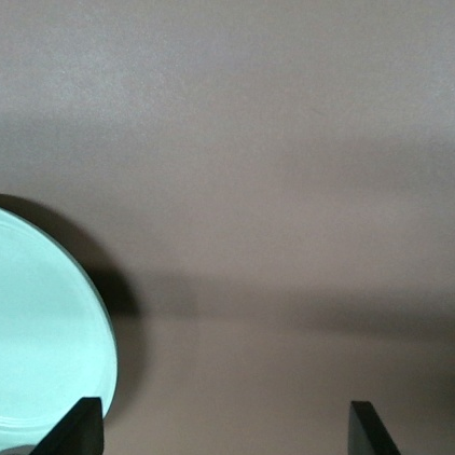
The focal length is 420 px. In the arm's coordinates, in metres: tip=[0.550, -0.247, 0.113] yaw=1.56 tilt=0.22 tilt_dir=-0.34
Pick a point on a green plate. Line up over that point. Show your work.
Green plate: at (2, 345)
Where the gripper would land: (250, 304)
Error right in the image: about -0.182 m
Error up in the image: about -0.035 m
Image right, in the arm's axes = (cos(yaw), sin(yaw)) = (cos(1.56), sin(1.56)) = (0.011, 1.000)
Image up, in the arm's axes = (-sin(yaw), cos(yaw)) = (-1.000, 0.011)
Move = error right * image right + error up * image up = -0.182 * (0.011, 1.000) + (-0.035) * (-1.000, 0.011) = (0.033, -0.182) m
Goal = tip + move = (0.550, -0.247) + (0.033, -0.182) = (0.583, -0.429) m
Distance to move = sqrt(0.033^2 + (-0.182)^2) = 0.185 m
Lined up before moving (within 0.02 m)? 0.185 >= 0.02, so no
